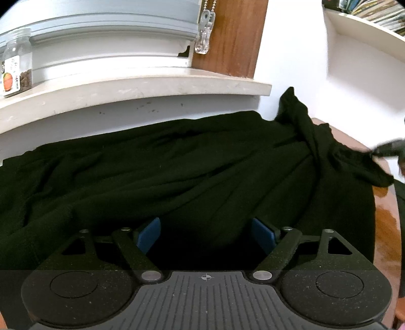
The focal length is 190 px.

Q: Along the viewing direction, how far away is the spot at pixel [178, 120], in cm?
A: About 29.1 centimetres.
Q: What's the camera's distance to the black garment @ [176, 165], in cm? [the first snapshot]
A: About 21.0 centimetres.
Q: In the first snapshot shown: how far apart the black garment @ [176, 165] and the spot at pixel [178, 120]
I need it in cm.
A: About 11.0 centimetres.
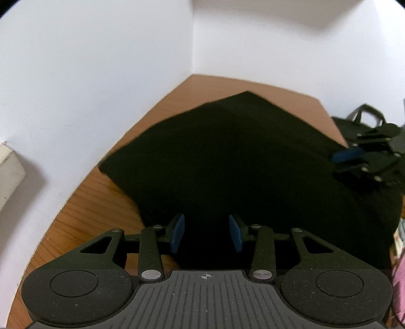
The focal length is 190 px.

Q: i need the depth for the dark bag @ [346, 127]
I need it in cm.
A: About 52.0 centimetres.
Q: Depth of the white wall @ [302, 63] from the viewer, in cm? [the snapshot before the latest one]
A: About 45.6 centimetres.
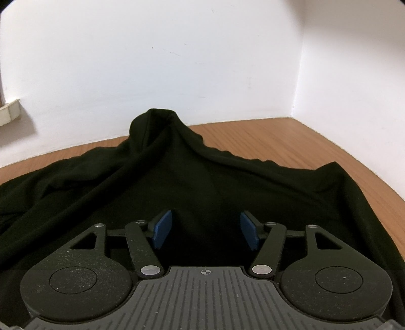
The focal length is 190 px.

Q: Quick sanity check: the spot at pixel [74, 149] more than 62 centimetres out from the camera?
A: Nope.
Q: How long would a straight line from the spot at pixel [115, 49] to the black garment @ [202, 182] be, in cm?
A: About 23.6 centimetres.
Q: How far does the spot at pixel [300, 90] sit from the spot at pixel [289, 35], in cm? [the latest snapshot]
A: About 12.8 centimetres.
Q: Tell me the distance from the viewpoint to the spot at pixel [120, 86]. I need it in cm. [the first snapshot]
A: About 17.3 centimetres.
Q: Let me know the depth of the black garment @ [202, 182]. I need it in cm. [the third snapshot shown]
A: About 18.1 centimetres.
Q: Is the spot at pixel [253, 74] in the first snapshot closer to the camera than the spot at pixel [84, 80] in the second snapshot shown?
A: Nope.
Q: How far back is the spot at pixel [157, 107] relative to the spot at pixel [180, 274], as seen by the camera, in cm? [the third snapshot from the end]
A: About 20.1 centimetres.
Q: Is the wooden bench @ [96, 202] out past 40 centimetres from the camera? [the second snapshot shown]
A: Nope.
